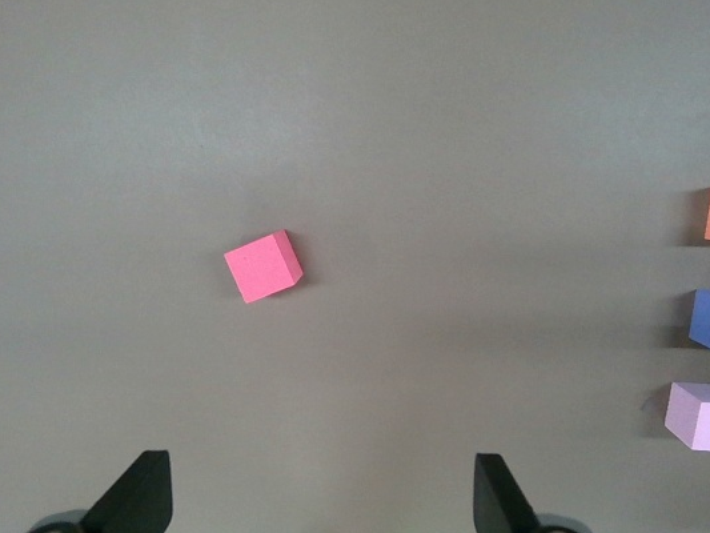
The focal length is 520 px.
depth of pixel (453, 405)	25.4 in
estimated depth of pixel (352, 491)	26.4 in
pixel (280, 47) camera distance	23.0 in
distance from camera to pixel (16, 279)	25.5 in
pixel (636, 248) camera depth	23.7 in
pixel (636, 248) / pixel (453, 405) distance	11.3 in
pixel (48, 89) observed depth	23.9 in
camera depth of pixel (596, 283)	24.0 in
